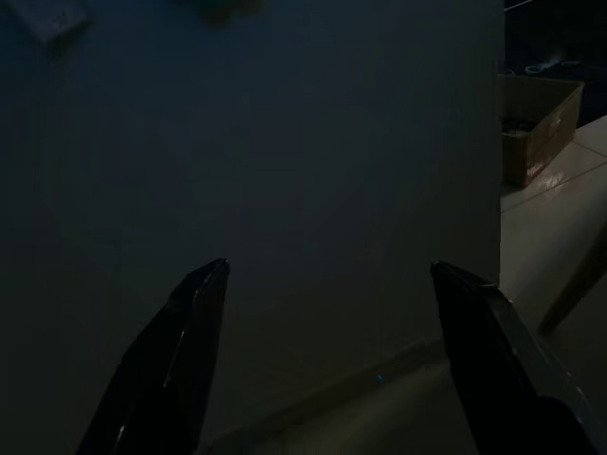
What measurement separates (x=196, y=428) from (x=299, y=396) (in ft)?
2.52

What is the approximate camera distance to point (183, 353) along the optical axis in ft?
0.25

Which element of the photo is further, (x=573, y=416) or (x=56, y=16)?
(x=56, y=16)

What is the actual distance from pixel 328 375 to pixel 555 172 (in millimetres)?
861

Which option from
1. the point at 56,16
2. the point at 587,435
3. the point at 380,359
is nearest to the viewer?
the point at 587,435

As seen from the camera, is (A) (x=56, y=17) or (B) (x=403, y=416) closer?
(A) (x=56, y=17)

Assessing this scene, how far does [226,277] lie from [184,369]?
0.04 m

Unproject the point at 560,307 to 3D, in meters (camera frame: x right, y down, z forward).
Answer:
(0.568, 0.172, 0.835)

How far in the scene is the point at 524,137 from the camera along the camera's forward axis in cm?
97.7

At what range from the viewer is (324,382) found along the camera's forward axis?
0.79 metres

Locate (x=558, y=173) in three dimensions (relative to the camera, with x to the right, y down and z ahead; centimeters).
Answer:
(72.4, -15.8, 107.2)

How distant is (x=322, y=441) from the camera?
0.82 metres

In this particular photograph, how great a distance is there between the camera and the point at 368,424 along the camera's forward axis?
815mm

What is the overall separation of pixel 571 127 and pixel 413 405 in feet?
2.97

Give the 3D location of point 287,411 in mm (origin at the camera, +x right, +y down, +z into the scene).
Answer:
(-32, 388, 810)

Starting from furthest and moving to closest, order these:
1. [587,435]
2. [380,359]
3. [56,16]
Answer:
[380,359], [56,16], [587,435]

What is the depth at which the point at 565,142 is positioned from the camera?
111.3cm

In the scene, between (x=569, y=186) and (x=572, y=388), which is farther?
(x=569, y=186)

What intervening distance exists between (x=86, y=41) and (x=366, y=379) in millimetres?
771

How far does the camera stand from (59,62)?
352 mm

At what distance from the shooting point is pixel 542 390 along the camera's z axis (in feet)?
0.21

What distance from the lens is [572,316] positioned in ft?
2.69

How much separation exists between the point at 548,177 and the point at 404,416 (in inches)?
30.49
